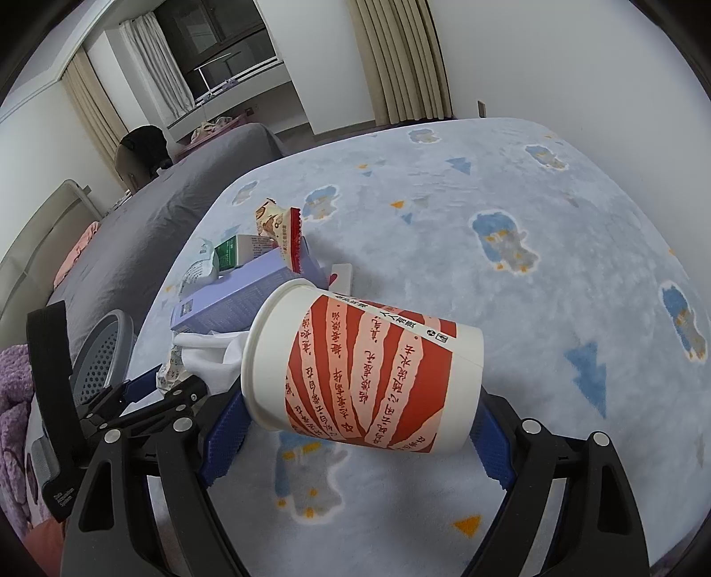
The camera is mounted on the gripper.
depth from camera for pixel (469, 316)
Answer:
18.8 cm
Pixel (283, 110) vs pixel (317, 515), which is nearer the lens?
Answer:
pixel (317, 515)
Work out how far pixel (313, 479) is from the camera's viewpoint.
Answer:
14.8 cm
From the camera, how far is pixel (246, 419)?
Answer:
9.3 cm
